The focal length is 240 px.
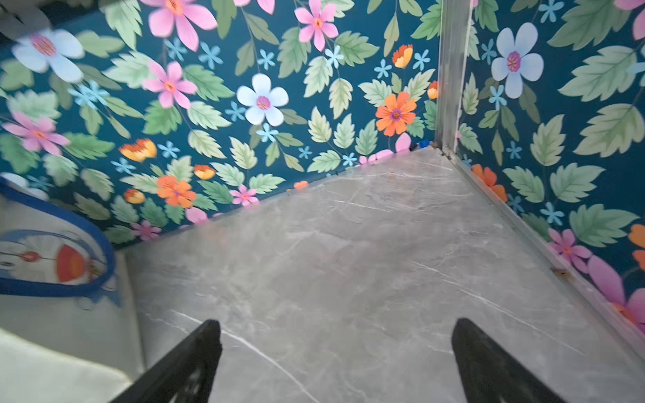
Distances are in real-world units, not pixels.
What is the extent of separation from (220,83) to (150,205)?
0.996 ft

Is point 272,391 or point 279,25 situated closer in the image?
point 272,391

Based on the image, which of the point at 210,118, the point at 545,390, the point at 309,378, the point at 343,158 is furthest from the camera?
the point at 343,158

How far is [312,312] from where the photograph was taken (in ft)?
1.089

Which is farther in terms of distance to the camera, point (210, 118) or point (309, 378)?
point (210, 118)

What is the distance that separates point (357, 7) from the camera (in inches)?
13.60

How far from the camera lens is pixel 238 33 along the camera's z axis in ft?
1.154

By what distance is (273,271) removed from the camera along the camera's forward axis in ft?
1.296

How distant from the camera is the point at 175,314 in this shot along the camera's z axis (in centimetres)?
39.7

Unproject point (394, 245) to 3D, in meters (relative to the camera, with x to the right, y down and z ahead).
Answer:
(0.113, 0.064, 0.364)

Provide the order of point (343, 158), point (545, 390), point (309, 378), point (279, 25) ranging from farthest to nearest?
point (343, 158) → point (279, 25) → point (309, 378) → point (545, 390)

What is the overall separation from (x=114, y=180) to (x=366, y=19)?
53.8 cm

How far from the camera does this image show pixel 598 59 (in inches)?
8.67

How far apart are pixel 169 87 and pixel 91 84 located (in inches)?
4.34

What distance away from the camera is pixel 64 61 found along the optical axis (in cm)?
35.3

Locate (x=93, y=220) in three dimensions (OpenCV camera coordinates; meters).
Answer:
(-0.489, 0.037, 0.523)

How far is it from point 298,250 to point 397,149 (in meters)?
0.289

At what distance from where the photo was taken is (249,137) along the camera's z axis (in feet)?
1.480

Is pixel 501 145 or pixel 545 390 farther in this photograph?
pixel 501 145

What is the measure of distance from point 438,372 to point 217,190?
1.564ft

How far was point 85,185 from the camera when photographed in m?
0.474

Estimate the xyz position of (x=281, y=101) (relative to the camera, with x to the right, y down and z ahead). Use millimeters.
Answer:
(-72, -165, 418)

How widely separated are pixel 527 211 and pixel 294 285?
38.2 centimetres
